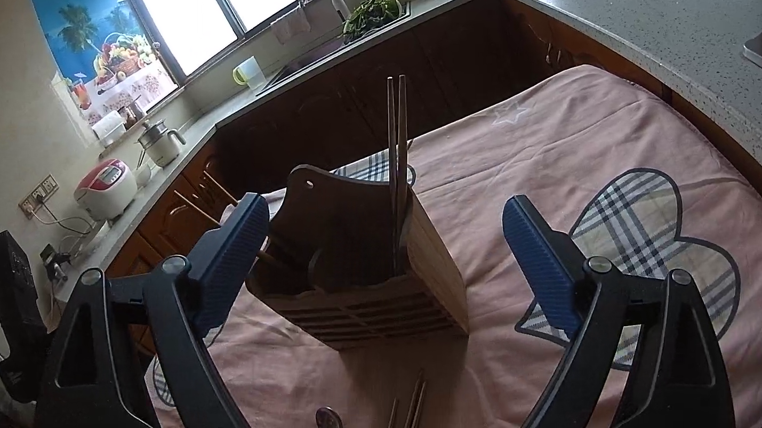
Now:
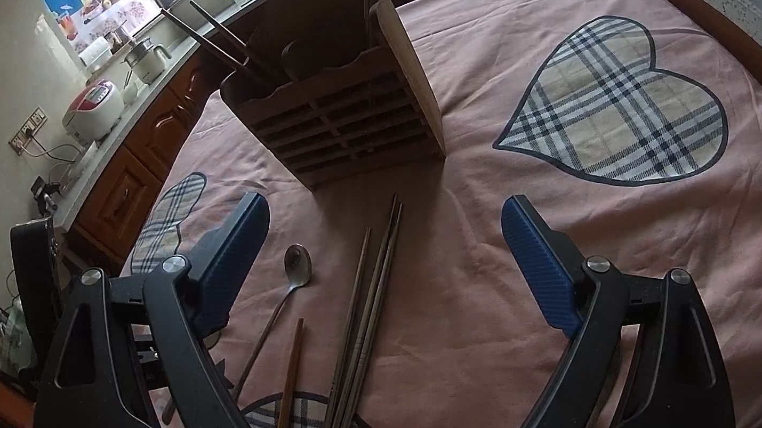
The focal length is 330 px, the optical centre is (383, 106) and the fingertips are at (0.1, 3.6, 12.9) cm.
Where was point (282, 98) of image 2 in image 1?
[310, 301]
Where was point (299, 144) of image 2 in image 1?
[327, 326]
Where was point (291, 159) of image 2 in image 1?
[319, 333]
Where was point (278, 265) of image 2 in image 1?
[309, 417]
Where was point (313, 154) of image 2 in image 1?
[341, 333]
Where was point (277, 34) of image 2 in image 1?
[296, 218]
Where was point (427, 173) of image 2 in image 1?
[451, 348]
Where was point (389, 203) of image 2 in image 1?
[414, 378]
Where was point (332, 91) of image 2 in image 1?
[361, 302]
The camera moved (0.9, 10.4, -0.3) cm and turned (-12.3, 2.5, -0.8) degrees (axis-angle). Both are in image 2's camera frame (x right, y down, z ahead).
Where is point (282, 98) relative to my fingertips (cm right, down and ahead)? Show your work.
Same point in image 1: (310, 301)
Lens distortion: too large to triangulate
Estimated depth: about 24.1 cm
Right of the camera: about -7.7 cm
Down from the camera: about -0.6 cm
From the fingertips = (right, down, depth) - fingertips = (-7.7, -0.6, 24.1) - (0.1, 3.6, 12.9) = (-7.8, -4.2, 11.2) cm
Would closing now pinch that exact spot? no
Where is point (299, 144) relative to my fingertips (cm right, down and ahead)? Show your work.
Same point in image 1: (327, 326)
Lens distortion: too large to triangulate
Estimated depth: about 27.4 cm
Right of the camera: about -7.2 cm
Down from the camera: about 3.2 cm
From the fingertips = (right, down, depth) - fingertips = (-7.2, 3.2, 27.4) - (0.1, 3.6, 12.9) = (-7.3, -0.4, 14.5) cm
Would closing now pinch that exact spot? no
